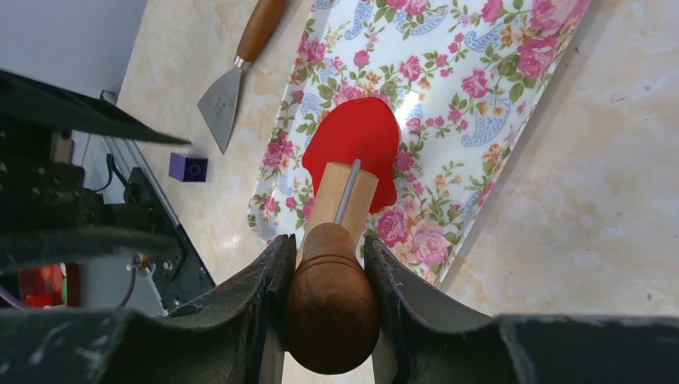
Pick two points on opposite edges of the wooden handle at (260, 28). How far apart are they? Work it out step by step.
Real size ≈ 2.6 cm
Opposite edges: (248, 21), (271, 34)
Size in pixels = √((271 − 248)² + (34 − 21)²) = 26 px
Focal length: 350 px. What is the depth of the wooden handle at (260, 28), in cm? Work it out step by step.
Depth = focal length × real size ÷ size in pixels = 350 × 2.6 ÷ 26 = 35.0 cm
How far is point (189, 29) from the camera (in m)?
0.470
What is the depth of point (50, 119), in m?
0.162
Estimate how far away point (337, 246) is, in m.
0.130
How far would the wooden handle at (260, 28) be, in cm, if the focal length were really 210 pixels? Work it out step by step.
Depth = focal length × real size ÷ size in pixels = 210 × 2.6 ÷ 26 = 21.0 cm
